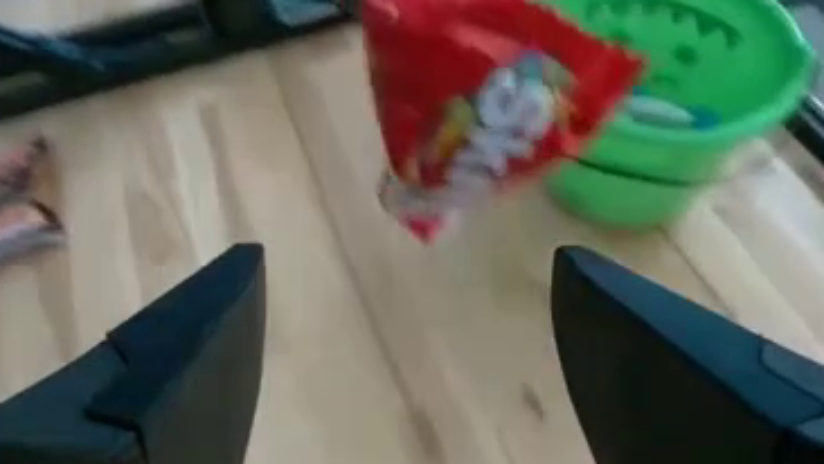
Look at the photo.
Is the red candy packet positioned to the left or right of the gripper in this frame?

Right

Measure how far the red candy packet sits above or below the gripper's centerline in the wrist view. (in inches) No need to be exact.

1 inch up

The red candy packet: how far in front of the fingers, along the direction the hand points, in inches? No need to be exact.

1 inch

